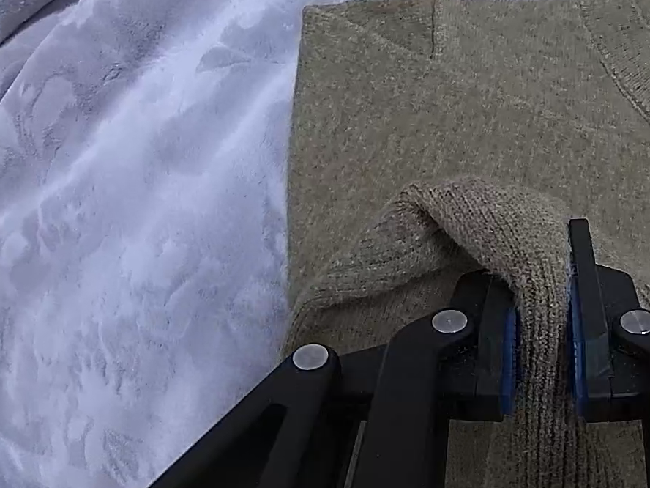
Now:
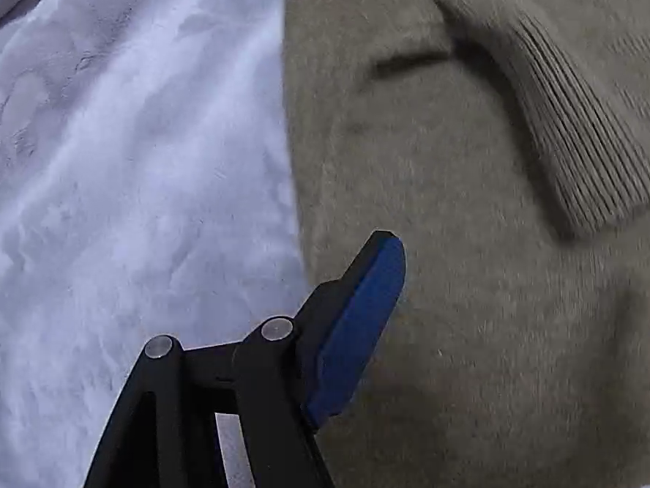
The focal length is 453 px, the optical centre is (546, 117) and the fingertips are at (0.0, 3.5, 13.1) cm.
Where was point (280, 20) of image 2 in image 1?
[295, 71]
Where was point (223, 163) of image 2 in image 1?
[227, 201]
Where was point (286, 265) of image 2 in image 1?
[273, 308]
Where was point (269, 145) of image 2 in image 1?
[270, 193]
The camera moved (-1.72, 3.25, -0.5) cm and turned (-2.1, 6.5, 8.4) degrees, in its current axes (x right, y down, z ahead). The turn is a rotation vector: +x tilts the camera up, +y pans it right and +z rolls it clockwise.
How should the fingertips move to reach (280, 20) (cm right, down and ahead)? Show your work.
In image 1: (295, 71)
Lens distortion: too large to triangulate
Depth ≈ 17.4 cm
Right of the camera ≈ -11.9 cm
Down from the camera ≈ -4.3 cm
From the fingertips = (right, down, depth) - fingertips = (-11.9, -4.3, 17.4) - (0.0, 3.5, 13.1) = (-11.9, -7.8, 4.3) cm
Between the fingers? no
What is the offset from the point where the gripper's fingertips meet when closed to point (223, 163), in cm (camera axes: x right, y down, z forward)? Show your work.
In image 1: (227, 201)
Lens distortion: too large to triangulate
Depth ≈ 14.1 cm
Right of the camera ≈ -12.4 cm
Down from the camera ≈ 1.7 cm
From the fingertips = (right, down, depth) - fingertips = (-12.4, 1.7, 14.1) - (0.0, 3.5, 13.1) = (-12.4, -1.8, 1.0) cm
Between the fingers? no
